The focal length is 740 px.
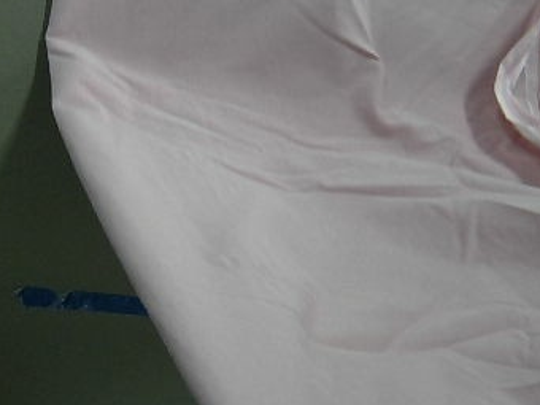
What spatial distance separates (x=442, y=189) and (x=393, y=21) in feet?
0.341

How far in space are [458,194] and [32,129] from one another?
0.248 meters

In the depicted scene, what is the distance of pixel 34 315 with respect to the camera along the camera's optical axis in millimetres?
377

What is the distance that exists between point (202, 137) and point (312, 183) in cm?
6.9

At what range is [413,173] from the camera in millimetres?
441

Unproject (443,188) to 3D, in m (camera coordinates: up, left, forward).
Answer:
(0.009, -0.104, 0.445)

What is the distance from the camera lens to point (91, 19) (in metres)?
0.374

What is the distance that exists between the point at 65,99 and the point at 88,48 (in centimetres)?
3.5

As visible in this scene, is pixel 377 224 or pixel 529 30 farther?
pixel 529 30

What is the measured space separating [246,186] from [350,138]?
0.238ft

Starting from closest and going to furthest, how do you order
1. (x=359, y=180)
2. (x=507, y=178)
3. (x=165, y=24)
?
(x=165, y=24) < (x=359, y=180) < (x=507, y=178)

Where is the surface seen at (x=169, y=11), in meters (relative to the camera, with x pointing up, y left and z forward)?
(0.101, 0.053, 0.388)

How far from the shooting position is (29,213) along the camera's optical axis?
1.220 feet

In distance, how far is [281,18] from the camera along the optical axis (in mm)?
413

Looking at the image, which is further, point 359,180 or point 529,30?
point 529,30

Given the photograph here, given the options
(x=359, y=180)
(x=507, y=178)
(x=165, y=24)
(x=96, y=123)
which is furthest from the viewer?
(x=507, y=178)

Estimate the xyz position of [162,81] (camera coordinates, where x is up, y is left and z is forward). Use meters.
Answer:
(0.064, 0.057, 0.390)

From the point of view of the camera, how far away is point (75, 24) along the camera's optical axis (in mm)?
371

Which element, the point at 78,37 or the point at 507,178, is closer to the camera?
the point at 78,37

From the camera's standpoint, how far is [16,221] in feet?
1.213

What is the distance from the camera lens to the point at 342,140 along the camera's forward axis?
0.431 meters

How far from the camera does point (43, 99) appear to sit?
1.213 ft

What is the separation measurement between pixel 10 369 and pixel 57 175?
10.2 centimetres
